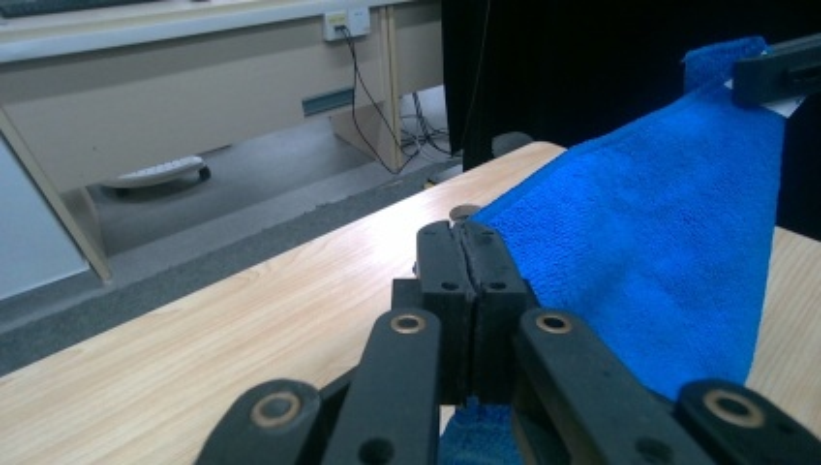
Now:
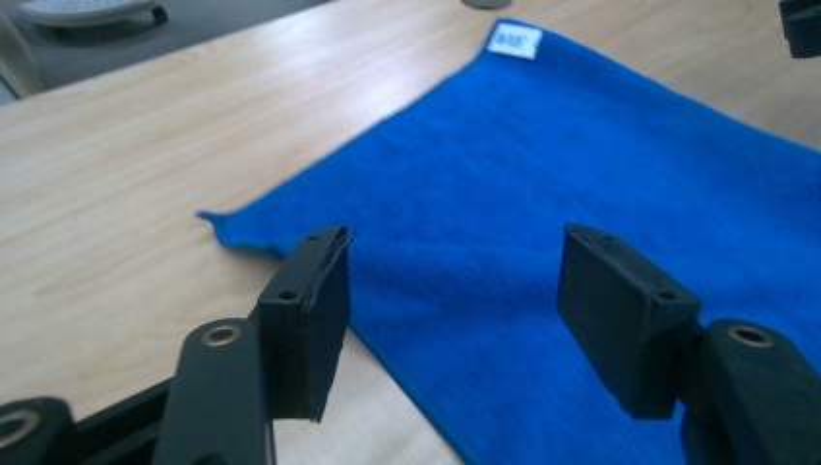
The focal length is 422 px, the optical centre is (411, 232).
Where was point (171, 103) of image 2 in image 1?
[241, 317]
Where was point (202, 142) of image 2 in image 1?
[264, 352]
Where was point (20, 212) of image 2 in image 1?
[140, 415]
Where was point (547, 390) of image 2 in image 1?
out of view
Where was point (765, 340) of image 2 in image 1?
on the gripper
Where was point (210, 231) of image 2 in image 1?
hidden
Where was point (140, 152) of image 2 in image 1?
[220, 361]
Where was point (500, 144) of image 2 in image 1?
hidden
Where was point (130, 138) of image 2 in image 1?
[213, 349]
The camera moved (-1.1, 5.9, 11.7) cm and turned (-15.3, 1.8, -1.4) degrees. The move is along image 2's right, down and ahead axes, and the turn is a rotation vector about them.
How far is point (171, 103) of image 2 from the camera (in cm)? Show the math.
Same point in image 1: (241, 317)
Lens distortion: small
With the camera's turn undone = (241, 317) rotated by (15.3, -1.8, 1.4) degrees = (228, 199)
Parallax in y = 199 − 103 = 96 px
Pixels from centre = 199 − 232 = -33 px
Depth = (focal length × move down − pixels from centre × move ahead) / parallax = (422 × 5.9 − (-33) × 11.7) / 96 = (2489.8 − (-386.1)) / 96 = 2875.9 / 96 = 30.0 cm
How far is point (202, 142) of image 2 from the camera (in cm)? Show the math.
Same point in image 1: (264, 352)
Lens distortion: small
With the camera's turn undone = (264, 352) rotated by (15.3, -1.8, 1.4) degrees = (253, 233)
Parallax in y = 233 − 142 = 91 px
Pixels from centre = 233 − 232 = 1 px
Depth = (focal length × move down − pixels from centre × move ahead) / parallax = (422 × 5.9 − 1 × 11.7) / 91 = (2489.8 − 11.7) / 91 = 2478.1 / 91 = 27.2 cm
